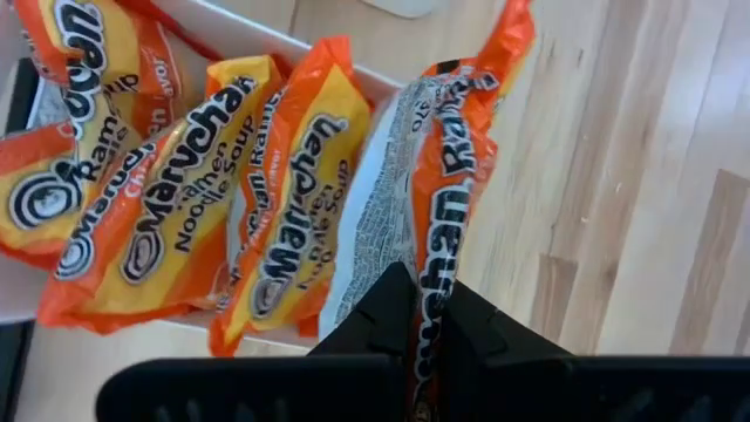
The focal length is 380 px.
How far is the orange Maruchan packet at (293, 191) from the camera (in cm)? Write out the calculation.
True size ~ 12.2 cm
Endpoints: (260, 330), (331, 38)
Size in pixels = sqrt((331 - 260)**2 + (330 - 38)**2) = 301 px
Distance from the camera = focal length * true size / size in pixels = 380 * 12.2 / 301 = 15.4 cm
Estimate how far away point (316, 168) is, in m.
0.16
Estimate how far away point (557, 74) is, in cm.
28.5
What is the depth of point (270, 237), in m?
0.15
